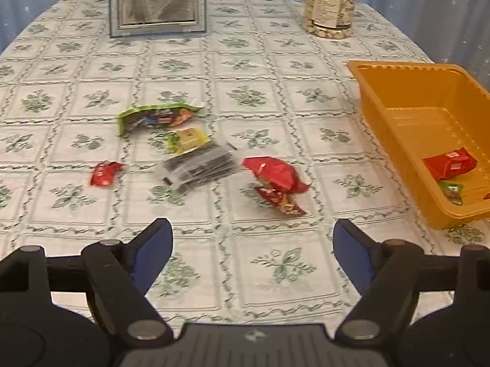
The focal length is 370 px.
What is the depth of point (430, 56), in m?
1.065
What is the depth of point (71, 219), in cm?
31.8
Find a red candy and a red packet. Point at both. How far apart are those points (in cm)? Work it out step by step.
Red candy: at (273, 172), depth ≈ 33.8 cm
Red packet: at (447, 165), depth ≈ 38.5 cm
Difference across the image ≈ 20.8 cm
Depth difference = 38.5 - 33.8 = 4.7 cm
Distance = √(difference across the image² + depth difference²) = √(20.8² + 4.7²) = 21.3 cm
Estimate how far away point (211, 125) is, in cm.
45.2
